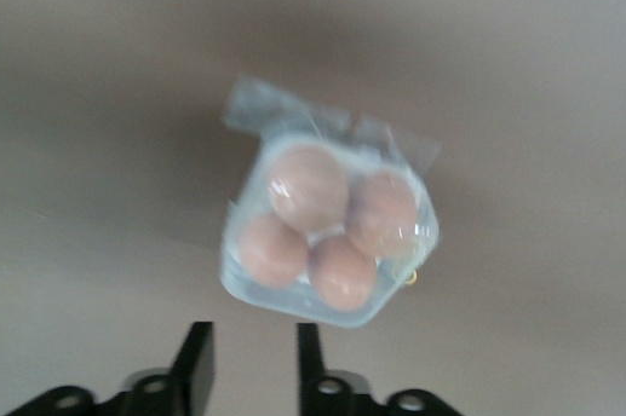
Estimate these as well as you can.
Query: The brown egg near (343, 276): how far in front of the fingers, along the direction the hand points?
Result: 0.11 metres
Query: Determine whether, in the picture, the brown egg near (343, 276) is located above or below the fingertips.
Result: above
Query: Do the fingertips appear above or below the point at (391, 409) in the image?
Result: above
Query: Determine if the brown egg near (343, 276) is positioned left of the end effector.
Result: nope
